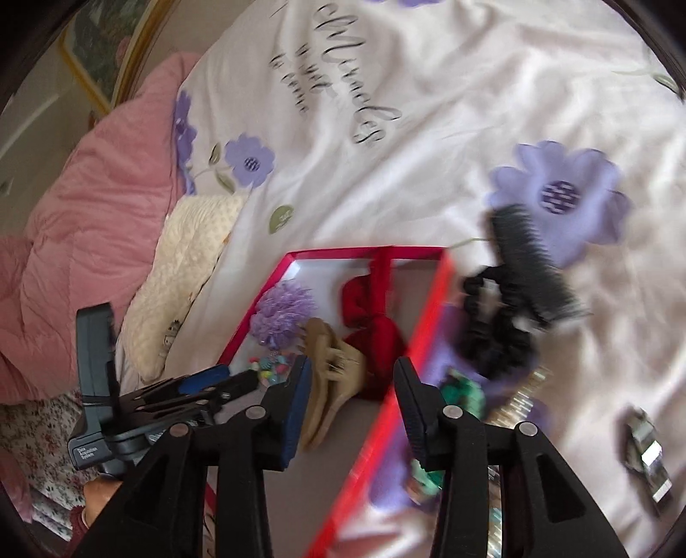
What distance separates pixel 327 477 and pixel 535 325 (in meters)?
0.187

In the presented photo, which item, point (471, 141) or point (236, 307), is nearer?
point (471, 141)

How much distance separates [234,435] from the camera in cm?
6.6

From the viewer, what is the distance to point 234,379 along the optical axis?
18.8cm

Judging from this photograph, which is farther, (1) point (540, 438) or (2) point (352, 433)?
(2) point (352, 433)

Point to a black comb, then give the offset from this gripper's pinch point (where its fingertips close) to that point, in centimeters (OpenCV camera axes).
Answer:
(528, 266), offset (14.9, -5.9, 5.4)

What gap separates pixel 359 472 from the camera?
0.427 feet

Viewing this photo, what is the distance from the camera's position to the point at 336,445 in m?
0.172

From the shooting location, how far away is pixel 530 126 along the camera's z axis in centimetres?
20.8

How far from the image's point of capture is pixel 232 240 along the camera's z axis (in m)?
0.468

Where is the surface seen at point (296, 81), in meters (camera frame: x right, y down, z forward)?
(-0.085, -0.343, 0.317)

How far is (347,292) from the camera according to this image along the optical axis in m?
0.242

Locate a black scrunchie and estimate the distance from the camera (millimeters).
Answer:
(493,326), 166 millimeters

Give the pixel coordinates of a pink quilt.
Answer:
(94, 223)

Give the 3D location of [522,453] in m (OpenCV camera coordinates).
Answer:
(0.051, 0.047, 0.054)

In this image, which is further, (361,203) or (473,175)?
(361,203)

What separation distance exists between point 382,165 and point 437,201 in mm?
100

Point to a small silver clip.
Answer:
(648, 455)

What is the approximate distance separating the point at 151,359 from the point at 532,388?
537 millimetres

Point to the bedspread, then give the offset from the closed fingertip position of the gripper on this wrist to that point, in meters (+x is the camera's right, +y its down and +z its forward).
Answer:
[429,129], offset (0.102, -0.246, 0.148)

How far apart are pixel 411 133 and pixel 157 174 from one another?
0.629 metres

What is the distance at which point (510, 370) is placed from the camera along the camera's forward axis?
0.149 metres
